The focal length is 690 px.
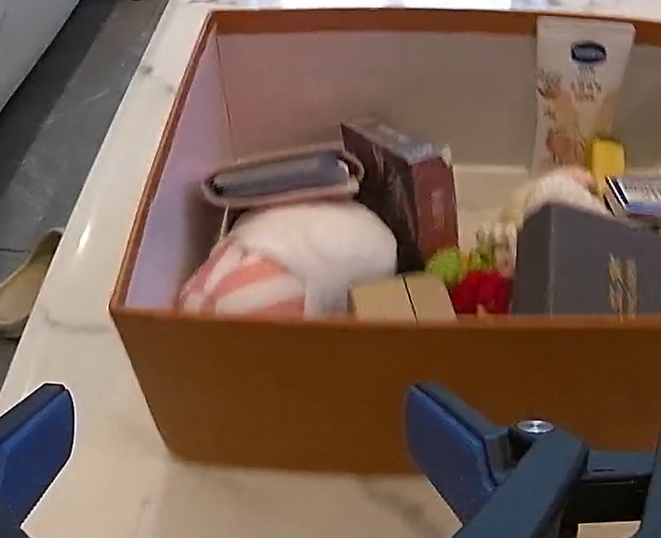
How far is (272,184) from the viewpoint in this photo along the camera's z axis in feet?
1.063

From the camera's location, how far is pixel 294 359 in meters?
0.237

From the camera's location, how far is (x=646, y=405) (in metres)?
0.243

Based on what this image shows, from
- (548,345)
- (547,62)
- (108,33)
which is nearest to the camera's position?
(548,345)

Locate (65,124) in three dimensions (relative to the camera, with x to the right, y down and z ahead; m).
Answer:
(-0.462, -0.253, 1.139)

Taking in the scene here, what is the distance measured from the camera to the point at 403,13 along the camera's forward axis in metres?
0.359

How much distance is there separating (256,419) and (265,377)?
0.033m

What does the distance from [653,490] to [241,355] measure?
0.172m

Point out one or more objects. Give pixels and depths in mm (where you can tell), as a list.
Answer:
- white-and-pink plush (291, 258): 304 mm
- slipper (24, 280)
- lotion tube (578, 99): 374 mm
- orange box (484, 379): 236 mm
- pink wallet (281, 180): 324 mm

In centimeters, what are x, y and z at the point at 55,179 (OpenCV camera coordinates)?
(-43.6, -14.1, 104.0)

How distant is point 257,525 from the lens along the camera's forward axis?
29.2cm

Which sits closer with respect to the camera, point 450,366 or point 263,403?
point 450,366

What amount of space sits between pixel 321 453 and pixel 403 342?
0.091 metres

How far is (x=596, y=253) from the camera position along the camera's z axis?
0.264 m

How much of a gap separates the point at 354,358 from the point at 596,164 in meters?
0.213

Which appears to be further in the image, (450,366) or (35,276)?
(35,276)

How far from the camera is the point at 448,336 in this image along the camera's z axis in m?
0.219

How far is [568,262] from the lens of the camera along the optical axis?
0.259m
